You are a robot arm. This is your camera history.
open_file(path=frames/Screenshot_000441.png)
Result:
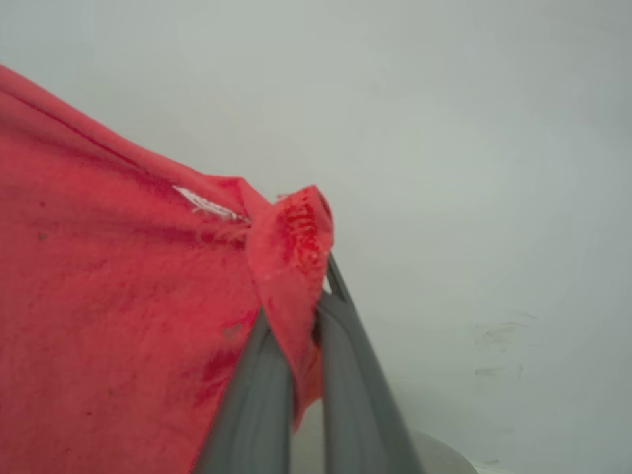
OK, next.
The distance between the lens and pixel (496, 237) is 447 millimeters.
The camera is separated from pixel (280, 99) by 408 millimeters.
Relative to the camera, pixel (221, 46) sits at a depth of 390 millimeters.
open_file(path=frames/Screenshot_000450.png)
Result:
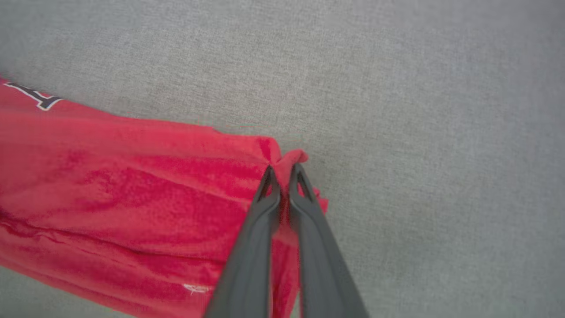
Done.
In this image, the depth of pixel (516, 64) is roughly 196 millimeters.
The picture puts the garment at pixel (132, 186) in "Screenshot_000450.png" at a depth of 176 millimeters.
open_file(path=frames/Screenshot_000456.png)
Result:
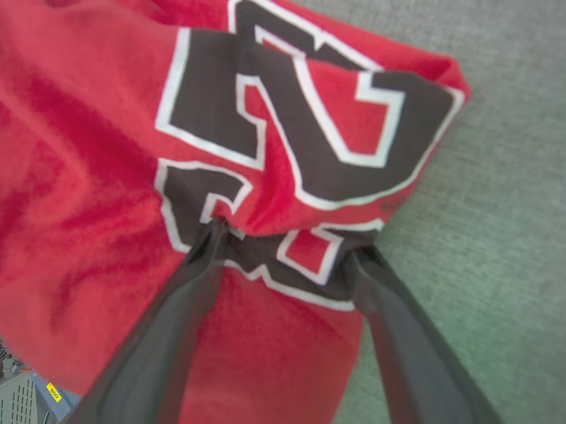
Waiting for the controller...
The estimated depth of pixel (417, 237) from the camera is 84 millimeters.
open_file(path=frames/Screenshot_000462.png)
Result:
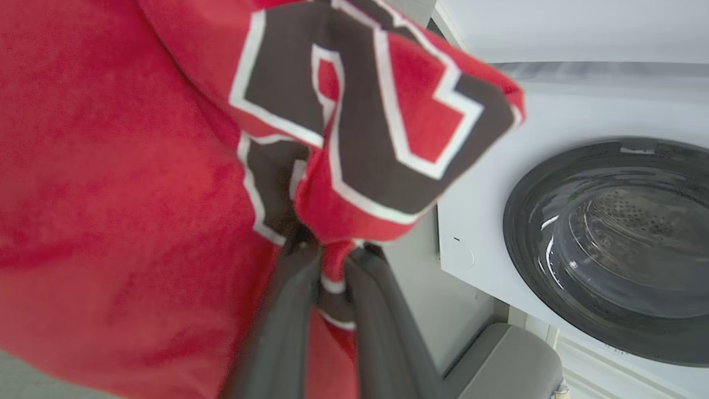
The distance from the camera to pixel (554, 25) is 618 millimeters.
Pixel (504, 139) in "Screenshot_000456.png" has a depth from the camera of 74 millimeters.
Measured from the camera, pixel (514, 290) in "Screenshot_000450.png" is 168 millimeters away.
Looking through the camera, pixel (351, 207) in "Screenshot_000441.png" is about 459 millimeters away.
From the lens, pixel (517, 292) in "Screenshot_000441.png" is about 482 millimeters away.
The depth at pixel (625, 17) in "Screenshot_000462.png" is 547 millimeters.
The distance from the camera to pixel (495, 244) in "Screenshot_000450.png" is 172 millimeters.
